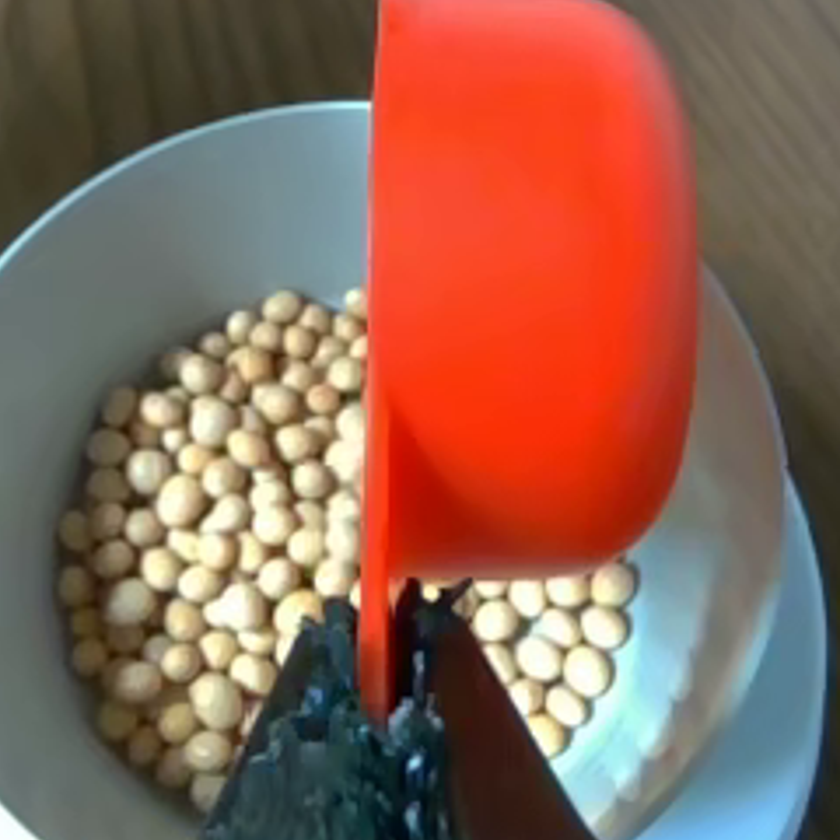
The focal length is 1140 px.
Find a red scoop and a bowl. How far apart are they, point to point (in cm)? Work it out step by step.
Red scoop: pixel (526, 134), depth: about 10.1 cm
Bowl: pixel (225, 218), depth: about 19.2 cm
Offset in the image plane: about 3.6 cm
Depth offset = 19.2 - 10.1 = 9.1 cm
Straight-line distance = sqrt(offset in the image plane^2 + depth offset^2) = sqrt(3.6^2 + 9.1^2) = 9.8 cm
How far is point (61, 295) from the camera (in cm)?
18.0
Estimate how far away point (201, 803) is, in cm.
16.6
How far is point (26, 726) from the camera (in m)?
0.15
